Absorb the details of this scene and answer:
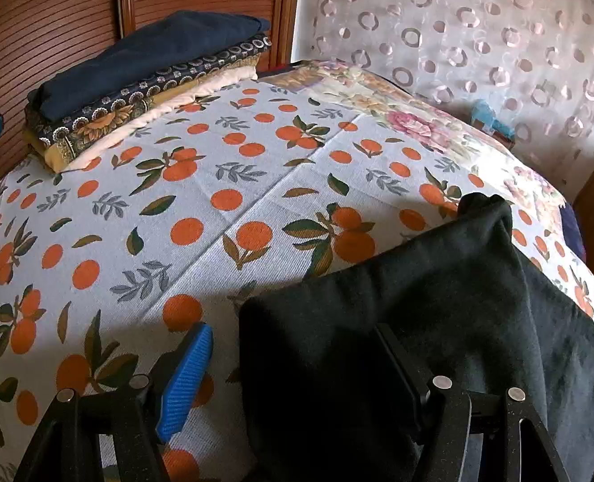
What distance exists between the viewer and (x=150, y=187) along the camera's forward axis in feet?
0.519

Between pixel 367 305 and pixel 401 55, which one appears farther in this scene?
pixel 401 55

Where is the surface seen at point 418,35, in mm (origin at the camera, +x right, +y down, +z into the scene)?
(772, -1315, 1263)

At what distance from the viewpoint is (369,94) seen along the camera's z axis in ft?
3.244

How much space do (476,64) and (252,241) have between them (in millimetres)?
1895

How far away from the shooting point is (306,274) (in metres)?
0.131

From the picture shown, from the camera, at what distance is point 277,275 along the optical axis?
129mm

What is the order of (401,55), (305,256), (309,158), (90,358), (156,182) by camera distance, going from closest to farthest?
(90,358), (305,256), (156,182), (309,158), (401,55)

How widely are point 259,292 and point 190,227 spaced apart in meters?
0.055

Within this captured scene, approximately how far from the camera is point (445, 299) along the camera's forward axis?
0.375 ft

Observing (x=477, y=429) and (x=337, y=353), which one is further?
(x=337, y=353)

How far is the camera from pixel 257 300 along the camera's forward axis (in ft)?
0.355

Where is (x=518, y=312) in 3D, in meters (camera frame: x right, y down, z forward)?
(0.113, 0.034, 0.103)

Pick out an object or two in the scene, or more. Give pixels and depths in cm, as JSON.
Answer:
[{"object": "dark crumpled cotton garment", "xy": [426, 309], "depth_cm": 11.3}, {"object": "orange-printed bedsheet", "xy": [202, 202], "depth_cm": 15.4}]

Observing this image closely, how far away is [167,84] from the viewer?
8.81 inches

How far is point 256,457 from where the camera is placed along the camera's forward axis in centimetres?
7.7

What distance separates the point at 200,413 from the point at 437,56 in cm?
197.0

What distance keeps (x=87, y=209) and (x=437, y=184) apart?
0.254 meters
